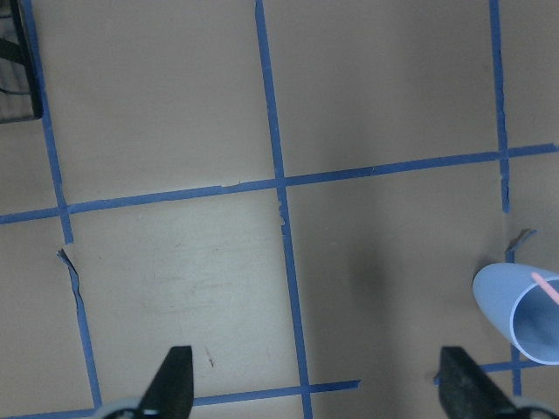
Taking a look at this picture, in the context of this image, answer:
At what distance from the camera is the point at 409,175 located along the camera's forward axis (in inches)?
17.24

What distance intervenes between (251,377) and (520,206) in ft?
1.16

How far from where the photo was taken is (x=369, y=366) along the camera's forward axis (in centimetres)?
46.1

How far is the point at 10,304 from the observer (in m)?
0.46

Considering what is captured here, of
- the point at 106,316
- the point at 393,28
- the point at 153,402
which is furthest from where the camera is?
the point at 106,316

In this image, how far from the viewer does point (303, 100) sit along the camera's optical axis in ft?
1.41

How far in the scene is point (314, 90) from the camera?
16.92 inches

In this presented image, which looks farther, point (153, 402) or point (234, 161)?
point (234, 161)

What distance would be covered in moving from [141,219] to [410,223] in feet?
0.97

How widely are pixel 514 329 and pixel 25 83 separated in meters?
0.57

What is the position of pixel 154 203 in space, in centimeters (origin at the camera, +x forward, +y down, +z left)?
(44.5, -0.8, 14.0)

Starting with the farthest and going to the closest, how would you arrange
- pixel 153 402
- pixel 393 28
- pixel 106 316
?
pixel 106 316 > pixel 393 28 > pixel 153 402

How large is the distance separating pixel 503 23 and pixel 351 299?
0.33 meters

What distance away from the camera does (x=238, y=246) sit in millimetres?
449

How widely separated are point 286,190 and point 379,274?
139mm

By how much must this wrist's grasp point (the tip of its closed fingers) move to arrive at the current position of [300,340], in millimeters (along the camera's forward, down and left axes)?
(299, 89, -8)

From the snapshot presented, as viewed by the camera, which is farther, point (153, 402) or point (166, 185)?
point (166, 185)

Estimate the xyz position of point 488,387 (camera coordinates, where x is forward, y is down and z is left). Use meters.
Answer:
(0.115, 0.050, -0.059)

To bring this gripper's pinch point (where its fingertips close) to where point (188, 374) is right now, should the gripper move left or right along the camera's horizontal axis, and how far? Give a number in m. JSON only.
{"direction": "left", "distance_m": 0.046}

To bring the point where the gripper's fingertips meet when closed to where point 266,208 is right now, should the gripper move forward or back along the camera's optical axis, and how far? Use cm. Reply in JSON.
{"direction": "forward", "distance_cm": 28.4}

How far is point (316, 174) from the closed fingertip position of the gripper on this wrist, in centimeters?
29.7

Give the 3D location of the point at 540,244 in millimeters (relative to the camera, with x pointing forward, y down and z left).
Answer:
(444, 37, -284)

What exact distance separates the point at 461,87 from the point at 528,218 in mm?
160

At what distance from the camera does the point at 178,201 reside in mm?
444

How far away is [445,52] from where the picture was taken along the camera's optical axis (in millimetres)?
424

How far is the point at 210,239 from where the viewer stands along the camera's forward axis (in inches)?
17.64
